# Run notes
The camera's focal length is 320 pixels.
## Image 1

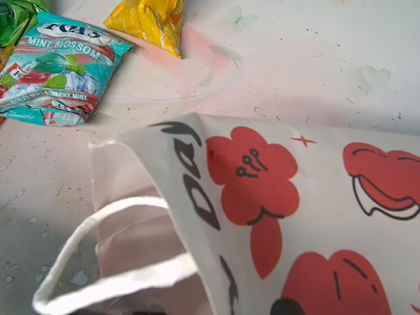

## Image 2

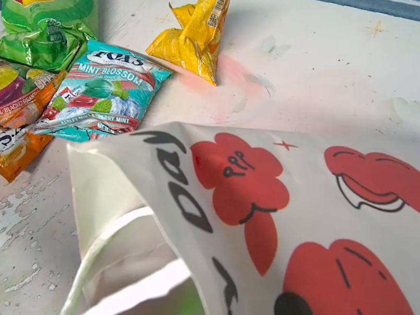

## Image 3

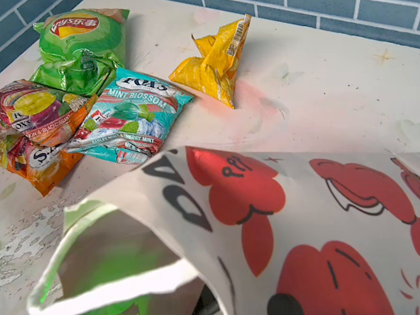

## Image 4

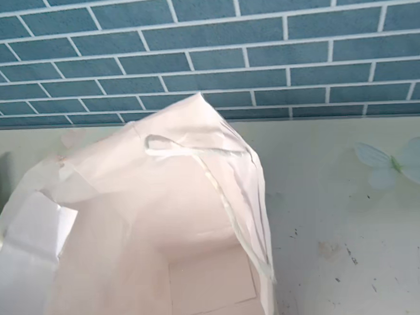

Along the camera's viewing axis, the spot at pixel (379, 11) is 0.406 meters out.
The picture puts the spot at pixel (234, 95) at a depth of 0.557 meters.
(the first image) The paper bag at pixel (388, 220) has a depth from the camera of 0.149 meters.
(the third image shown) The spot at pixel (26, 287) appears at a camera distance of 0.391 meters.
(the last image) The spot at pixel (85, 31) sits 0.522 meters from the camera.
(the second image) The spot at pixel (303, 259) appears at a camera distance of 0.122 meters.
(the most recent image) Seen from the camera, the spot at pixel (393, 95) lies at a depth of 0.497 meters.
